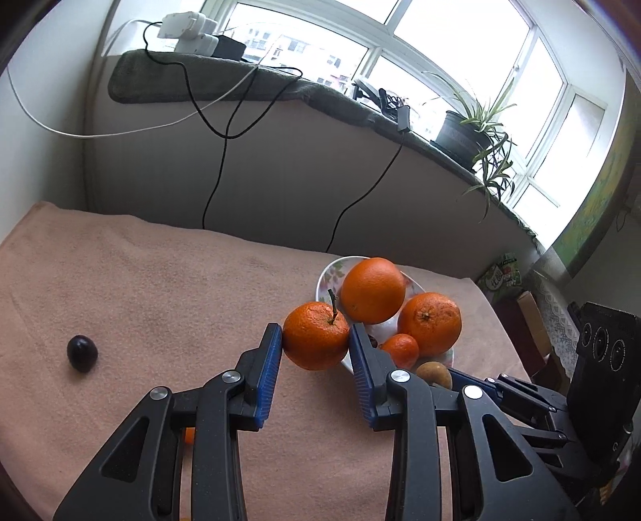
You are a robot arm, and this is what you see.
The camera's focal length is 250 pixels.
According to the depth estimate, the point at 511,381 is 5.2 inches from the camera.
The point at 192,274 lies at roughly 8.5 inches from the camera.
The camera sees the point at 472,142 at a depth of 17.3 inches.
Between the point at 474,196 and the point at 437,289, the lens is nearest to the point at 437,289.
